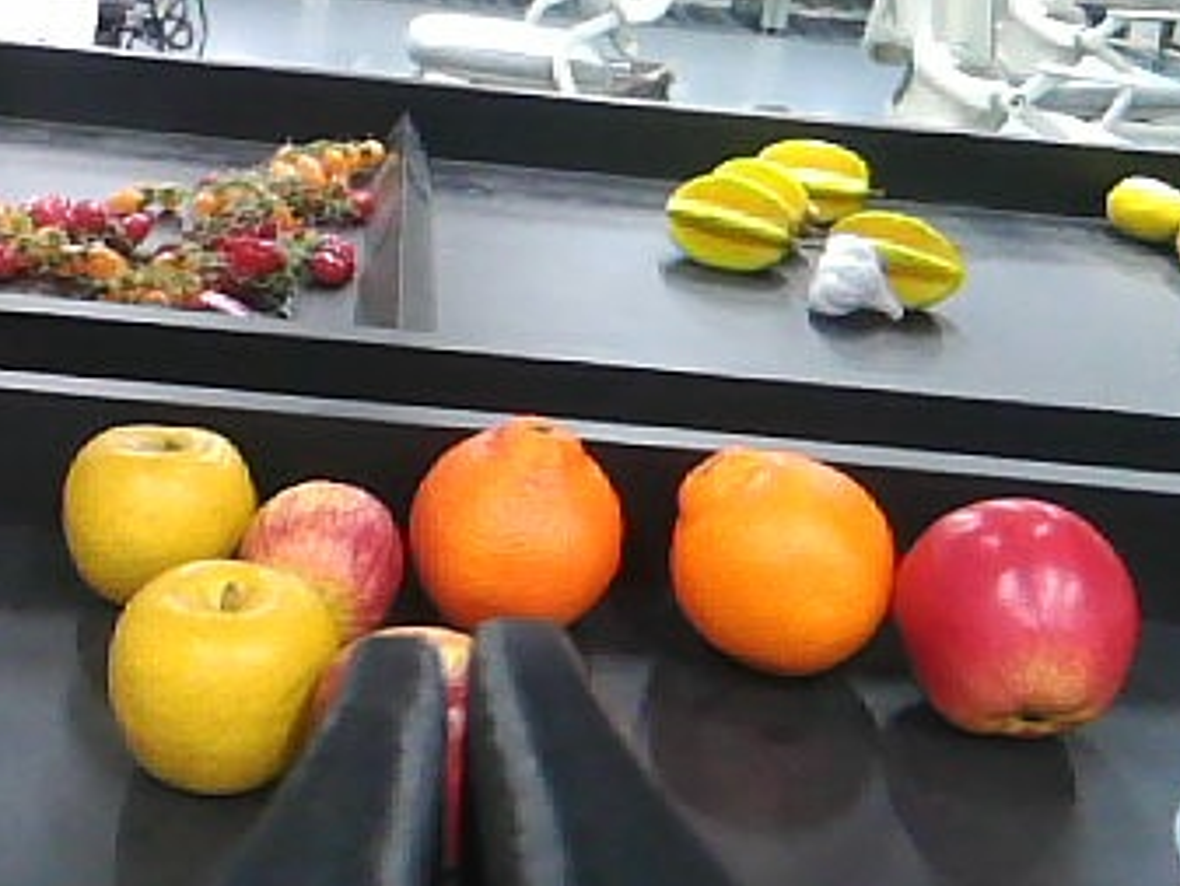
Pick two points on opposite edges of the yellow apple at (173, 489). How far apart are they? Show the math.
Actual size ≈ 7.6 cm
Endpoints: (66, 537), (239, 460)
Size in pixels = sqrt((239 - 66)^2 + (537 - 460)^2) = 189 px
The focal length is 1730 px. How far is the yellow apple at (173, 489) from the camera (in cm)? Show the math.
Depth = focal length * actual size / size in pixels = 1730 * 7.6 / 189 = 69.6 cm
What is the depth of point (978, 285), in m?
1.312
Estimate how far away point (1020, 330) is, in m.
1.213
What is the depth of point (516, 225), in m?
1.355
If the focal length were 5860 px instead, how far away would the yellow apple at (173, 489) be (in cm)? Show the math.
Depth = focal length * actual size / size in pixels = 5860 * 7.6 / 189 = 235.6 cm
